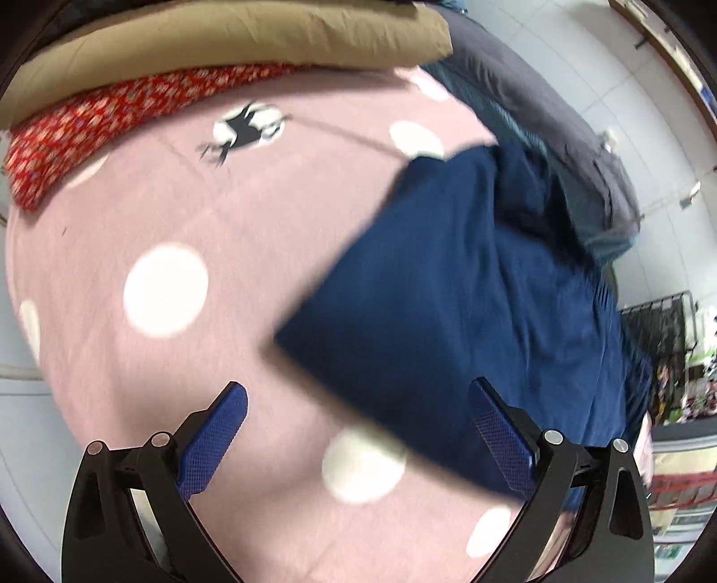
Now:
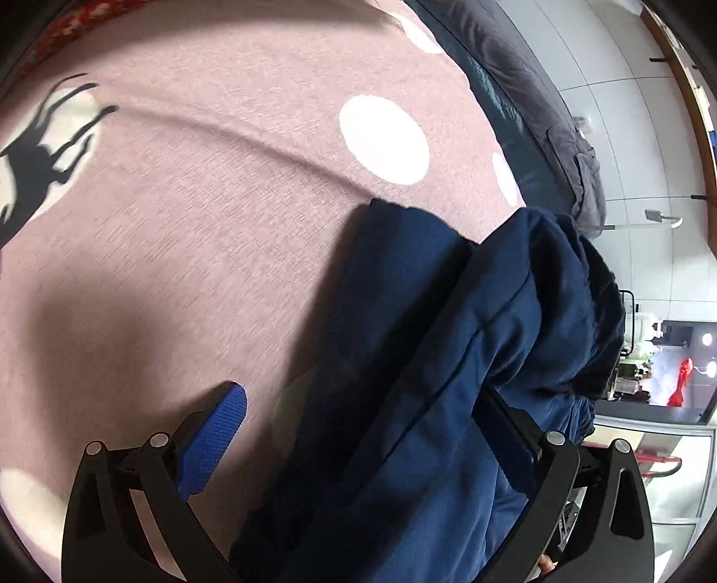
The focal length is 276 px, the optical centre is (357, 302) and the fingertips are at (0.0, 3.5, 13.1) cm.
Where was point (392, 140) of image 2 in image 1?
[419, 140]
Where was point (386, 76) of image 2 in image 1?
[414, 112]
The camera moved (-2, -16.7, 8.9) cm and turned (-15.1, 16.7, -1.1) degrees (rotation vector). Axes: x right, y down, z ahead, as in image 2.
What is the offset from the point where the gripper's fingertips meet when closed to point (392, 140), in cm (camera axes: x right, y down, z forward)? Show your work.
Same point in image 1: (419, 140)
Lens distortion: too large to triangulate
Depth by eye: about 14.9 cm
Right of the camera: about 2.2 cm
Down from the camera: about -10.0 cm
Offset = (right, down, depth) - fingertips = (2.2, -10.0, 14.9) - (0.0, 3.5, 13.1) = (2.2, -13.5, 1.8) cm
Is that point where the fingertips would close? no
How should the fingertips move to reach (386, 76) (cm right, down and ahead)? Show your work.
Same point in image 1: (414, 112)
Lens distortion: too large to triangulate
Depth by eye: about 14.6 cm
Right of the camera: about 2.1 cm
Down from the camera: about -16.0 cm
Offset = (right, down, depth) - fingertips = (2.1, -16.0, 14.6) - (0.0, 3.5, 13.1) = (2.1, -19.5, 1.5) cm
Is that point where the fingertips would close? no
